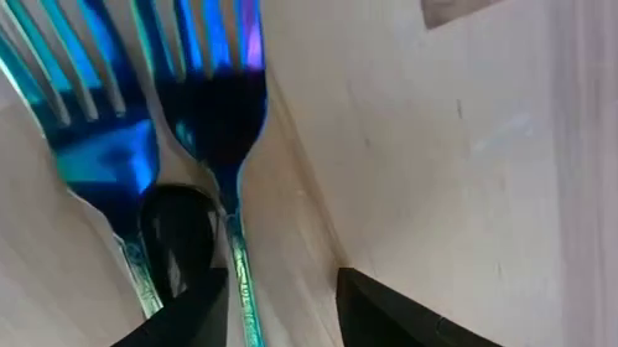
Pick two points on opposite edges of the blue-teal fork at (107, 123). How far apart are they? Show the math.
Actual span ≈ 2.4 cm
Opposite edges: (54, 156), (145, 101)
Apparent span = sqrt((145 - 54)^2 + (156 - 101)^2) = 106 px
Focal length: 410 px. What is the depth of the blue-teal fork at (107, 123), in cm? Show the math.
Depth = focal length * actual span / apparent span = 410 * 2.4 / 106 = 9.3 cm
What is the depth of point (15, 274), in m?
0.11
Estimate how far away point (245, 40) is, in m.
0.08
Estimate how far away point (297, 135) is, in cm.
9.5
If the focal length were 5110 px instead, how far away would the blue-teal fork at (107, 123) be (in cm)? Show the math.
Depth = focal length * actual span / apparent span = 5110 * 2.4 / 106 = 115.7 cm
